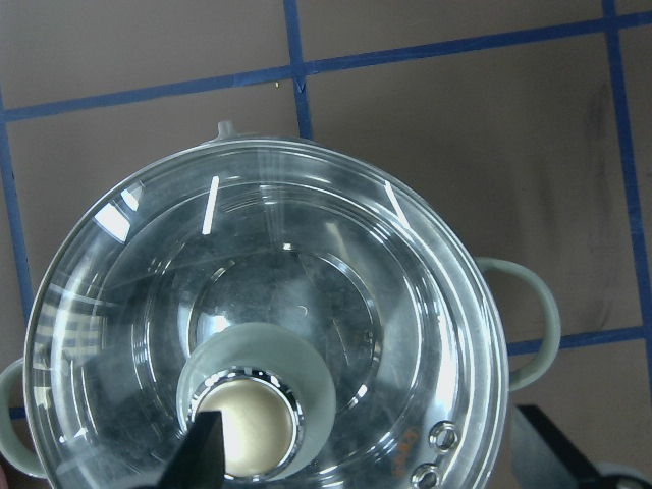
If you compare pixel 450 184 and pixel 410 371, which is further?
pixel 450 184

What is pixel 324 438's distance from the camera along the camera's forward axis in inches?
8.09

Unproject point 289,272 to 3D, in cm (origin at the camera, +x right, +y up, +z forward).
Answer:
(-2.9, -2.1, 32.5)

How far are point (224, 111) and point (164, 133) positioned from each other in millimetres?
51

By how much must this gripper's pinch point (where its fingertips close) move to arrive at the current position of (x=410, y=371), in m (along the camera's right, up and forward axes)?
(0.037, -0.020, 0.131)

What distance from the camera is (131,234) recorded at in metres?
0.260

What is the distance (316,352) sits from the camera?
20.9cm

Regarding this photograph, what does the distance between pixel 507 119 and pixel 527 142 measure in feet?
0.075

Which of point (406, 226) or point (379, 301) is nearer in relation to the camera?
point (406, 226)

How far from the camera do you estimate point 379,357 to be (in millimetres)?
316

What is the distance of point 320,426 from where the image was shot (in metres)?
0.202

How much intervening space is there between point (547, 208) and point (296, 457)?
0.271 metres

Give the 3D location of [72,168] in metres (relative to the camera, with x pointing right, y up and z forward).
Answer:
(-0.206, 0.058, 0.374)

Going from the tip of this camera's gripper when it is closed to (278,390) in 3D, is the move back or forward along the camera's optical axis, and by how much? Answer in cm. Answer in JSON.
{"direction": "forward", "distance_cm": 2.3}

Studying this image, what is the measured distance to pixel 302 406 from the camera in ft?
0.617

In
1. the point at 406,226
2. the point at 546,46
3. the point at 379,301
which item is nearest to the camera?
the point at 406,226

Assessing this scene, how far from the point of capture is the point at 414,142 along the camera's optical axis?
14.33 inches

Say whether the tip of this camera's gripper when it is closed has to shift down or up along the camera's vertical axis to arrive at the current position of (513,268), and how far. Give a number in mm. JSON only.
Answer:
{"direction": "up", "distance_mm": 46}

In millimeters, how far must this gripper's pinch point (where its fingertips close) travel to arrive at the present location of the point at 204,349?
82

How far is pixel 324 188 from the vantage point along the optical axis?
0.252 m

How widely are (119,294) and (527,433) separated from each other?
0.230m

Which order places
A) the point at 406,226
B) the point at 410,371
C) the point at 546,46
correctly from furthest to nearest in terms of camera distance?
the point at 546,46 → the point at 410,371 → the point at 406,226

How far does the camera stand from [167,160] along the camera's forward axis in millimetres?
241

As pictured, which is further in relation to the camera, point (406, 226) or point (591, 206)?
point (591, 206)

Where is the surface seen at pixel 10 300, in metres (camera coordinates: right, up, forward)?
(-0.260, -0.047, 0.378)

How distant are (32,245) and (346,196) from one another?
0.921ft

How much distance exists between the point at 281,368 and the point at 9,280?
0.303 metres
